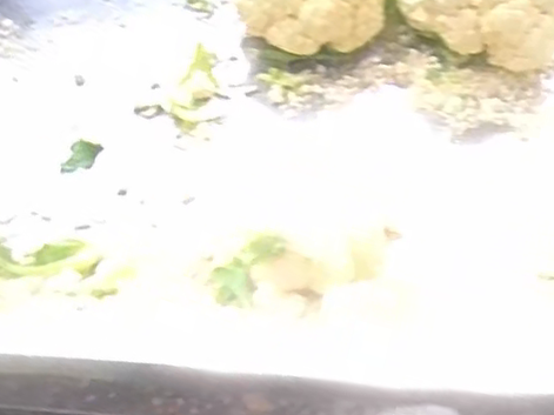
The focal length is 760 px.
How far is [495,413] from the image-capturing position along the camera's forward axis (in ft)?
1.794

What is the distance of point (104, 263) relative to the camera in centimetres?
65.2

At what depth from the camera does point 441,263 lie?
653 mm

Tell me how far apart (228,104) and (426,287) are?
0.337 meters

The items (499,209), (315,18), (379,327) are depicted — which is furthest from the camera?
(315,18)

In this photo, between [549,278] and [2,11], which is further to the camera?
[2,11]

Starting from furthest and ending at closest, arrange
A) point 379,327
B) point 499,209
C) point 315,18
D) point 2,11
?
point 2,11
point 315,18
point 499,209
point 379,327

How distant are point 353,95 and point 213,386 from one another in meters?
0.417

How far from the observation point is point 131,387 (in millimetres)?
570

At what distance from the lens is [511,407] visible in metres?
0.546

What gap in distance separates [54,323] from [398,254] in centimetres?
28.9

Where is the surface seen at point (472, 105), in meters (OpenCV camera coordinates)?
(0.219, -0.114, 0.843)

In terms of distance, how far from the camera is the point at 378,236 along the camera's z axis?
642mm

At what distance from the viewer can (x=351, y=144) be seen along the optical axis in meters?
0.811

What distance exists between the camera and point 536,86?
868 mm

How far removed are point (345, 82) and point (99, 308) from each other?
1.341 feet

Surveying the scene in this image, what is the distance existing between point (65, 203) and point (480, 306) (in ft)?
1.325

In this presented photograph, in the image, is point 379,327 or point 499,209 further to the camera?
point 499,209

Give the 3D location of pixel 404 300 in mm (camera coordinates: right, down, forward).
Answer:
(105, 77, 618)

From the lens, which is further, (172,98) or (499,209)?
(172,98)

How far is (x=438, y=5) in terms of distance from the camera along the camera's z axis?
0.844 m

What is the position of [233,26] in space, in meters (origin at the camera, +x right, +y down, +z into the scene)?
(-0.054, -0.226, 0.957)
